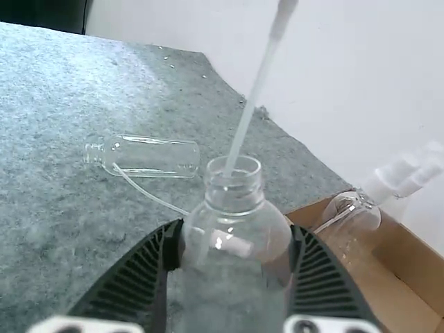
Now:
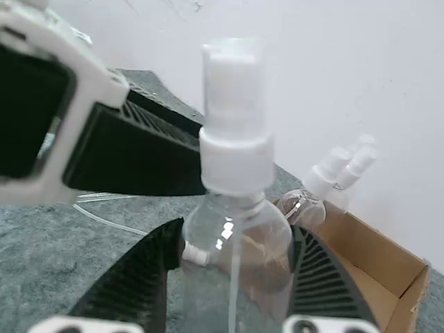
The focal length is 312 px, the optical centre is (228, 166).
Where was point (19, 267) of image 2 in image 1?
[74, 231]
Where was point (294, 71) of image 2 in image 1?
[354, 66]
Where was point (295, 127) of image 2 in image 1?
[347, 125]
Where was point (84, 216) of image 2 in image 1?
[134, 190]
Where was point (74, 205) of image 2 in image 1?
[127, 178]
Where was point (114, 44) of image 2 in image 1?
[169, 23]
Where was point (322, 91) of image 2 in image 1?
[382, 90]
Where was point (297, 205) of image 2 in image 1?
[351, 208]
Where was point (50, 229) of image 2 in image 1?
[104, 199]
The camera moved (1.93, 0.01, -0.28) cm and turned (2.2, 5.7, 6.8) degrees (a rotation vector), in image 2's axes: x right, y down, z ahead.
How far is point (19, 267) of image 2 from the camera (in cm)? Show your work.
Same point in image 1: (74, 231)
Lens distortion: small
Without the rotation = (74, 231) rotated by (-2.2, -5.7, -6.8) degrees = (42, 269)
Disparity in x = 42 - 19 = 23 px
Pixels from centre = 42 - 228 = -186 px
Depth = (focal length * move right - pixels from centre * move ahead) / disparity = (312 * 1.93 - (-186) * (-0.28)) / 23 = (602.16 - 52.08) / 23 = 550.08 / 23 = 23.9 cm
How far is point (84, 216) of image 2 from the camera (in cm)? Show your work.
Same point in image 1: (134, 190)
Lens distortion: small
Without the rotation = (134, 190) rotated by (-2.2, -5.7, -6.8) degrees = (103, 216)
Disparity in x = 103 - 84 = 19 px
Pixels from centre = 103 - 228 = -125 px
Depth = (focal length * move right - pixels from centre * move ahead) / disparity = (312 * 1.93 - (-125) * (-0.28)) / 19 = (602.16 - 35) / 19 = 567.16 / 19 = 29.9 cm
